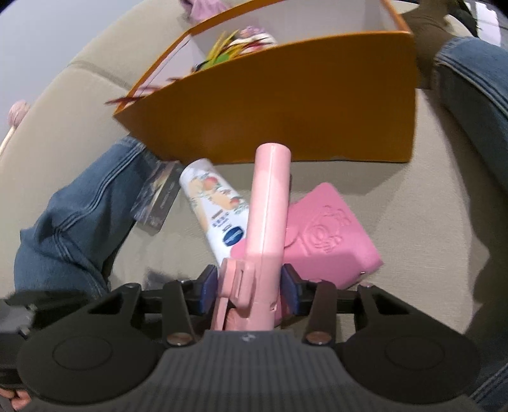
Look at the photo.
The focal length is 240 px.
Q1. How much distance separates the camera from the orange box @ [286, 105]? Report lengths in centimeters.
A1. 16.0 centimeters

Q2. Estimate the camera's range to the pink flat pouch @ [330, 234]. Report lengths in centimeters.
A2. 16.1 centimeters

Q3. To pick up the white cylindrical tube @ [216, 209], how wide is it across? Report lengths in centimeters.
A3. 5.2 centimeters

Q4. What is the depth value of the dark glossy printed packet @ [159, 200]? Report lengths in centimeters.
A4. 27.2 centimeters

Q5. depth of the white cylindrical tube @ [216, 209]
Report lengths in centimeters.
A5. 22.4 centimeters

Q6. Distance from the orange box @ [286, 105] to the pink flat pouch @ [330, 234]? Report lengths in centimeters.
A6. 10.0 centimeters

